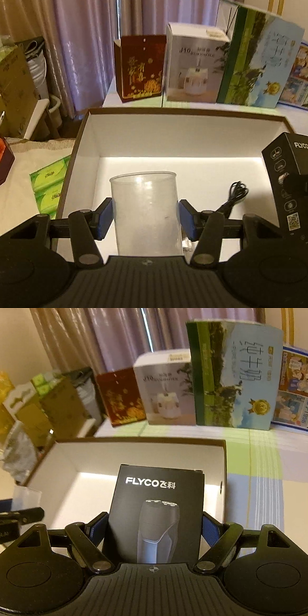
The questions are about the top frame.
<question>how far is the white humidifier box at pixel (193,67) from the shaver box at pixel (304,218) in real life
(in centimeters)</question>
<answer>approx. 37.7 cm</answer>
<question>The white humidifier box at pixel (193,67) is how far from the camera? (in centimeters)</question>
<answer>approx. 40.9 cm</answer>
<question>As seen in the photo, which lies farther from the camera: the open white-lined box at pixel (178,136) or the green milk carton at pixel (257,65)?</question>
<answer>the green milk carton</answer>
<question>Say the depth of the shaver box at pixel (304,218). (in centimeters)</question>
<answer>approx. 13.5 cm</answer>
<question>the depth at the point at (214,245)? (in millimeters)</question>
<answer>approx. 68 mm</answer>
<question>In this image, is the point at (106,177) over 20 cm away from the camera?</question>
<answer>yes</answer>
